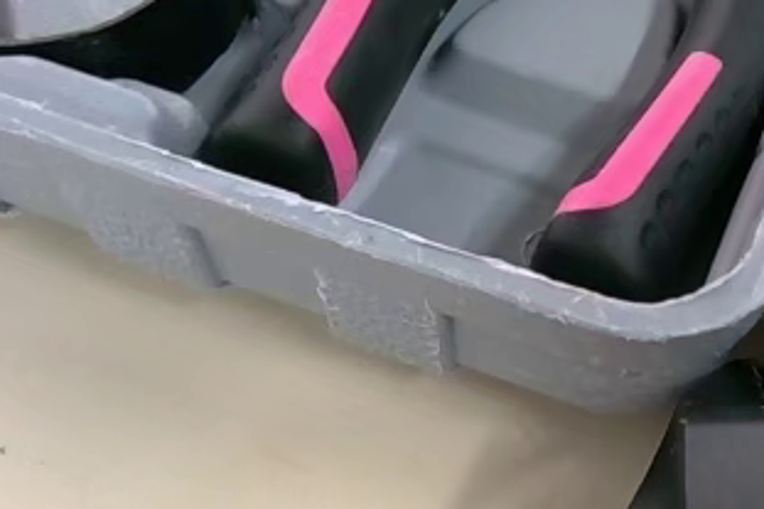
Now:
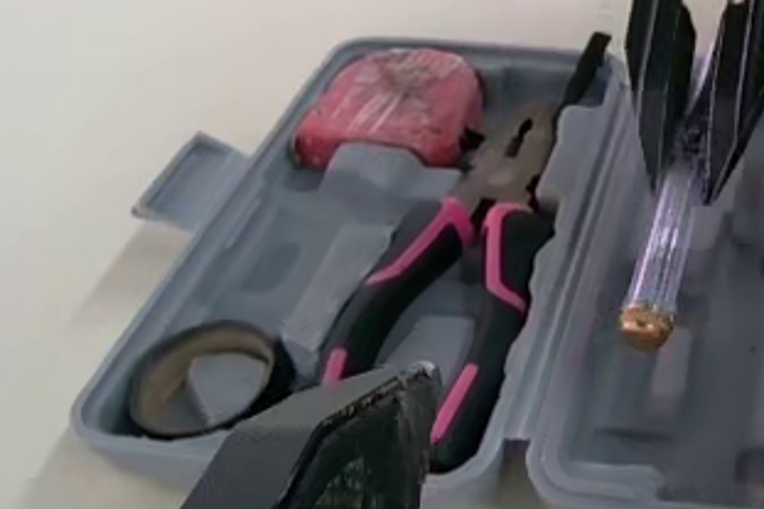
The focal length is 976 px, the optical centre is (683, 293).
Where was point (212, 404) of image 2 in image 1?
[34, 7]
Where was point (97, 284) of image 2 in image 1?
out of view
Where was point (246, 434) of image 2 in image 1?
on the gripper
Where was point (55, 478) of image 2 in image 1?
out of view
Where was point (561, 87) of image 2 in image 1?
out of view
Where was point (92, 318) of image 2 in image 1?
out of view
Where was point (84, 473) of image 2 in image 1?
out of view
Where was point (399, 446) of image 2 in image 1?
on the gripper
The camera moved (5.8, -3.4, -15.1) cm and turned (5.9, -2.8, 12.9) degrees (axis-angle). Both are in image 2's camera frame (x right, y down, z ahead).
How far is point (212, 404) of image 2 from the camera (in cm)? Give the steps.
In image 1: (34, 7)
Lens distortion: too large to triangulate
Depth ≈ 25.3 cm
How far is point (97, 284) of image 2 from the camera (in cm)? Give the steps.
In image 1: out of view, so can't triangulate
Depth ≈ 30.1 cm
